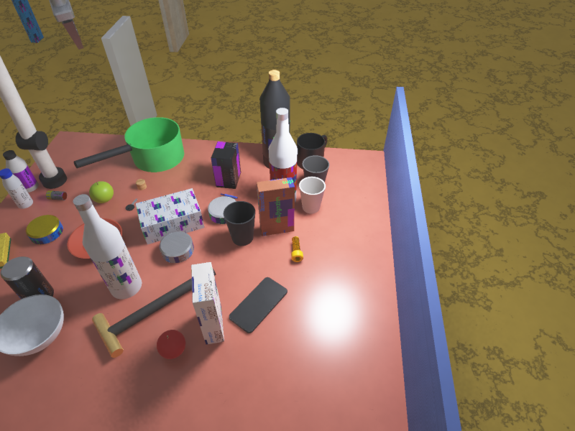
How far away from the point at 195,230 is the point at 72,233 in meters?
0.33

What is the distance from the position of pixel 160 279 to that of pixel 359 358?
1.702ft

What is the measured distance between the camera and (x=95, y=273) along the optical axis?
3.429 ft

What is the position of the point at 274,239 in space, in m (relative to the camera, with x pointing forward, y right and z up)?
(1.119, -0.034, -0.066)

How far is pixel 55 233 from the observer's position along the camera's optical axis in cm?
111.0

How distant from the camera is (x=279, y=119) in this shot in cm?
101.1

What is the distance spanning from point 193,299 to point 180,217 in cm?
35.1

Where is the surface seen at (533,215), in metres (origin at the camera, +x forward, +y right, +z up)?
(2.240, 1.344, 0.002)

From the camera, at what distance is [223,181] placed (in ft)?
4.07

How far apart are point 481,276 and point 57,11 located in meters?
1.99

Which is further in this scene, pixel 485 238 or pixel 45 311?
pixel 485 238

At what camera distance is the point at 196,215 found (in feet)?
3.63

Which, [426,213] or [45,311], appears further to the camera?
[426,213]

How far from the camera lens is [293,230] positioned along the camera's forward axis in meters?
1.14

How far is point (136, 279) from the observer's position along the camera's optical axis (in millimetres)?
989

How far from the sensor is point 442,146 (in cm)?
265.7

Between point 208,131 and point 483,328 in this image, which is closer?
point 483,328
